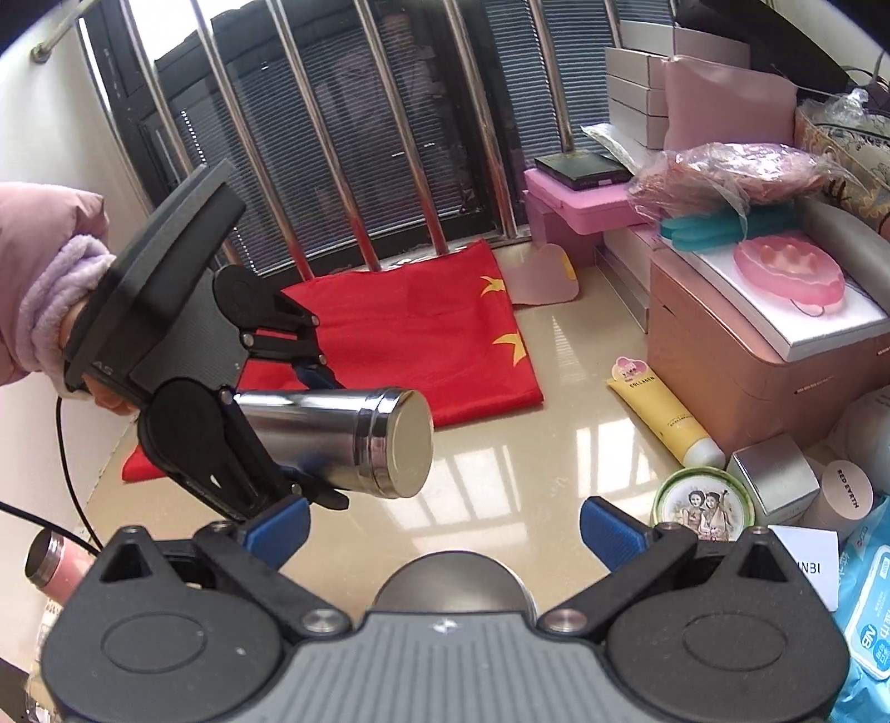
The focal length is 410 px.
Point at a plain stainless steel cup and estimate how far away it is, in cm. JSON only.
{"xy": [356, 440], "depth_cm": 20.5}
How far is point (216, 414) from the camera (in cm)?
17.4
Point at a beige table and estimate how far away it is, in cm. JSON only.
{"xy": [501, 473], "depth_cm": 35.8}
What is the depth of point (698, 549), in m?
0.075
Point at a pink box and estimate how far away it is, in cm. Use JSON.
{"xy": [751, 356], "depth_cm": 21.4}
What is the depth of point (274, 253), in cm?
73.9
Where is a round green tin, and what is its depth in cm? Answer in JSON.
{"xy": [704, 504], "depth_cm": 24.2}
